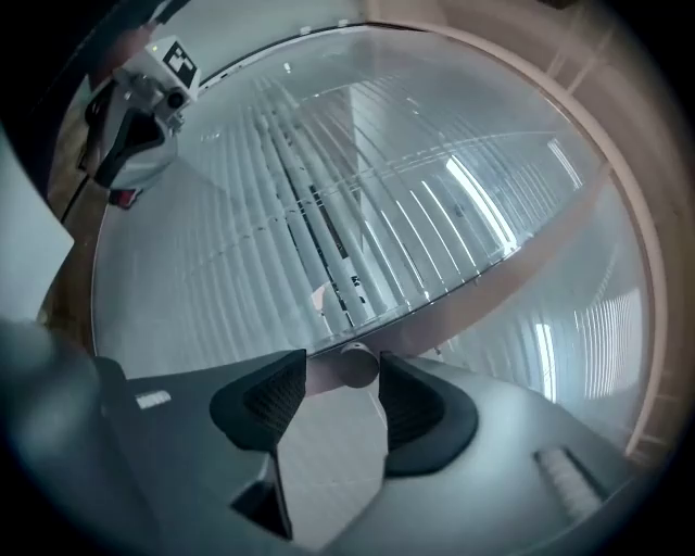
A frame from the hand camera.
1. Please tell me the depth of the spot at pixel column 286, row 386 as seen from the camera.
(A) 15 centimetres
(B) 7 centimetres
B
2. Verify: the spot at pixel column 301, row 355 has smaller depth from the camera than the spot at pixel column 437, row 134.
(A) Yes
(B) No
A
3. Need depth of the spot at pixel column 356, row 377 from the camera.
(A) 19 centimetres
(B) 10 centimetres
B
